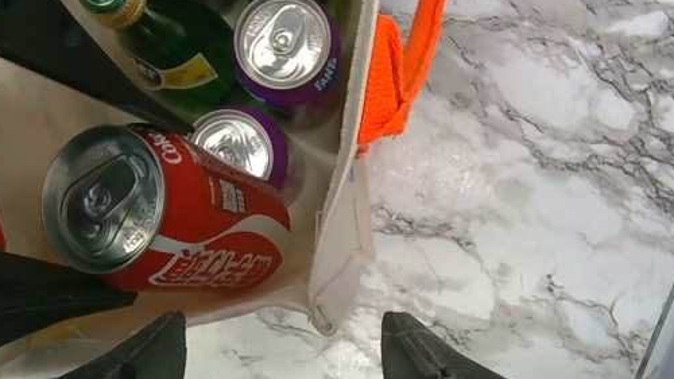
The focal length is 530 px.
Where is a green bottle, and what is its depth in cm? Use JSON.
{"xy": [175, 39], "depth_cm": 28.5}
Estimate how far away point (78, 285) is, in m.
0.20
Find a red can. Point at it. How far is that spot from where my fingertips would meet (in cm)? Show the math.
Where the fingertips would meet: at (284, 320), depth ≈ 14.9 cm
Red can: at (146, 212), depth ≈ 18.4 cm
Forward = object depth - fingertip depth = 18.4 - 14.9 = 3.5 cm
Right of the fingertips ≈ -4.9 cm
Down from the fingertips ≈ -3.3 cm
Straight-line distance = √(forward² + right² + down²) = √(3.5² + (-4.9)² + (-3.3)²) = 6.9 cm
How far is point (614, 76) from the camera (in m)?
0.39
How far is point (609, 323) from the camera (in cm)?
40.3
